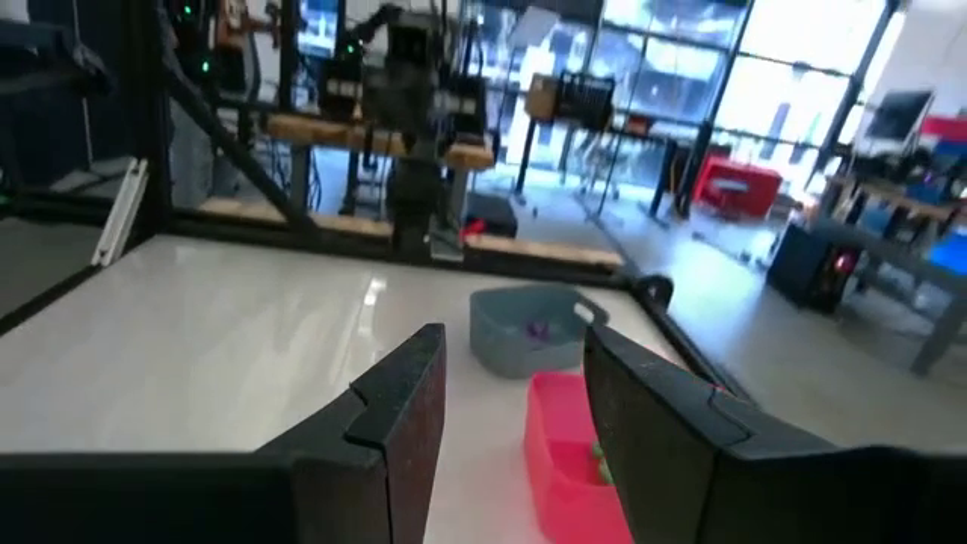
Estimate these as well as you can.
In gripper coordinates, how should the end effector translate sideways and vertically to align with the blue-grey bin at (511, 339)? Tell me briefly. Move 2.0 centimetres right and 18.8 centimetres down.
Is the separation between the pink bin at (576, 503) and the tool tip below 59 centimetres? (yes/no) yes
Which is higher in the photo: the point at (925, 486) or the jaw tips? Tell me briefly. The jaw tips are higher in the photo.
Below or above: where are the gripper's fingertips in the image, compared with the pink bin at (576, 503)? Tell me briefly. In the image, the gripper's fingertips are above the pink bin at (576, 503).
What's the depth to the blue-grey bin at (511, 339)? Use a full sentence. From the lens, the blue-grey bin at (511, 339) is about 51.2 centimetres away.
